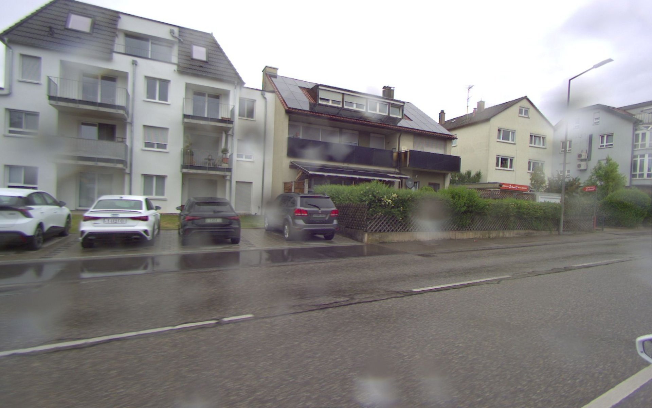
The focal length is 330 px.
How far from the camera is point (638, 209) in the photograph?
24.9m

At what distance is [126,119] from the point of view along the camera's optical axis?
19.4m

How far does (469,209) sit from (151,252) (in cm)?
1262

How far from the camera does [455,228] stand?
573 inches

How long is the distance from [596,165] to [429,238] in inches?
1202

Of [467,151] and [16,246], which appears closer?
[16,246]

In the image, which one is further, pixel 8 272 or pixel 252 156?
pixel 252 156

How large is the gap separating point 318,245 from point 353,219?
6.86 feet

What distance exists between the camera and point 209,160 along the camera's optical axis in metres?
21.8

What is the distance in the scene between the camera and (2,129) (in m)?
17.3

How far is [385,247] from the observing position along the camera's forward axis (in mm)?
12521

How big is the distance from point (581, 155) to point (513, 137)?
39.7ft

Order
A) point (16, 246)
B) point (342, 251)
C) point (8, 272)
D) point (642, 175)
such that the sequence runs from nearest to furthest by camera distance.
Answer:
point (8, 272) < point (16, 246) < point (342, 251) < point (642, 175)

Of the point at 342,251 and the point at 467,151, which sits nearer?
the point at 342,251

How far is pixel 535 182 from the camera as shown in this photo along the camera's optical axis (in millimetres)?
29477

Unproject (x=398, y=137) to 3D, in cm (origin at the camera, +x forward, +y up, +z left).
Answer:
(2588, 512, -543)

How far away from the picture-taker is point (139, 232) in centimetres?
921

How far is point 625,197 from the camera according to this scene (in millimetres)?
25253

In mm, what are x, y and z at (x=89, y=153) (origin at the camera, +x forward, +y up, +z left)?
(17594, 2669, 12579)

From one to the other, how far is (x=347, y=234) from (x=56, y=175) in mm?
17008

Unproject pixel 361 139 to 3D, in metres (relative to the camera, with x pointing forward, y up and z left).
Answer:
(26.22, 5.05, -2.62)

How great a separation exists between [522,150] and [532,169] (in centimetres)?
611

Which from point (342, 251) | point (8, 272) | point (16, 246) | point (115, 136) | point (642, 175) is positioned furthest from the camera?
point (642, 175)
